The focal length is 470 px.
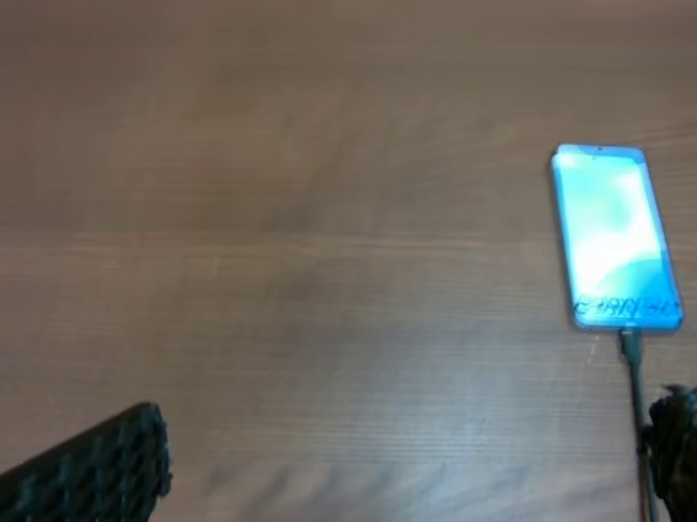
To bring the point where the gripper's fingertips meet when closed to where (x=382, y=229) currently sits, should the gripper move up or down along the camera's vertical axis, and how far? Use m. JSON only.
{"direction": "up", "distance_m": 0.058}

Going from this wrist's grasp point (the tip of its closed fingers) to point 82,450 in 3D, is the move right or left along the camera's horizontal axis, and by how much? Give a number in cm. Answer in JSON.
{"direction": "left", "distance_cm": 4.9}

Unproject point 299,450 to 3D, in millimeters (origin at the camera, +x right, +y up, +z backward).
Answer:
(-28, -114, -287)

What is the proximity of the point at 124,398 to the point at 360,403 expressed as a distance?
149 millimetres

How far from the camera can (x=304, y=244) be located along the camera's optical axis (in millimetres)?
359

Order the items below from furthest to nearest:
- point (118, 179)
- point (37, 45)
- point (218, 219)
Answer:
point (37, 45)
point (118, 179)
point (218, 219)

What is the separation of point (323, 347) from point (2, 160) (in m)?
0.322

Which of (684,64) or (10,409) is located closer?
(10,409)

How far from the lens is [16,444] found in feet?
0.989

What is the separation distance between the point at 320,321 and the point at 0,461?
0.663ft

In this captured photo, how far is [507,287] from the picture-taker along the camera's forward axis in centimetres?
32.9

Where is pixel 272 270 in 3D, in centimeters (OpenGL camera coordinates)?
(-5.4, -0.7, -34.9)

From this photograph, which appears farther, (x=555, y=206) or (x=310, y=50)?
(x=310, y=50)

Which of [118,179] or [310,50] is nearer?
[118,179]

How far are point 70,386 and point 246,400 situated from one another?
0.371 ft

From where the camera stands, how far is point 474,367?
0.303m

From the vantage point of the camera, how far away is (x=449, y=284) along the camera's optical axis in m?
0.334

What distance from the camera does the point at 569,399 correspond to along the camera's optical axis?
0.288 meters

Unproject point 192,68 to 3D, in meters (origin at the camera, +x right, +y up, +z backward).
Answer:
(-0.148, 0.184, -0.467)

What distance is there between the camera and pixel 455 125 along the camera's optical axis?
0.411 m

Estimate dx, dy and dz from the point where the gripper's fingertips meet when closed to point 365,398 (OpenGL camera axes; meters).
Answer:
(0.002, -0.053, -0.204)

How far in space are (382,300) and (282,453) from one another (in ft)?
0.382

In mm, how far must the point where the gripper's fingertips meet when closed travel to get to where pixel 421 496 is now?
204

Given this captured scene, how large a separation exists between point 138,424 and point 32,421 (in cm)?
27.9

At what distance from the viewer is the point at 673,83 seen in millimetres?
424

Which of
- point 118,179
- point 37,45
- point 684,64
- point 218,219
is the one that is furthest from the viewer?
point 37,45

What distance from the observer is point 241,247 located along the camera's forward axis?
1.184 ft
